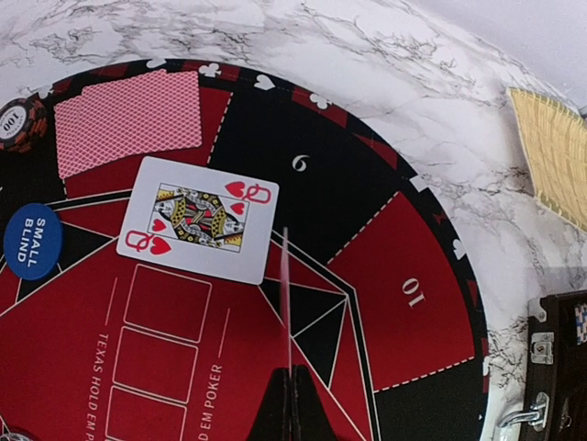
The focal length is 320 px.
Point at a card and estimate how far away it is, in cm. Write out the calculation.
Pixel: (196, 220)
Edges: (188, 270), (209, 169)
Size in the image = √((209 − 188)² + (270 − 169)²) = 103 px
Real size ≈ 6.2 cm
Depth = focal length × real size / size in the image = 320 × 6.2 / 103 = 19.3 cm
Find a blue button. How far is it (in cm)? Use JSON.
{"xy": [33, 233], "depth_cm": 15.3}
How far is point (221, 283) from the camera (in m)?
0.175
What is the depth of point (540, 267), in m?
0.232
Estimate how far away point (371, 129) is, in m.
0.223
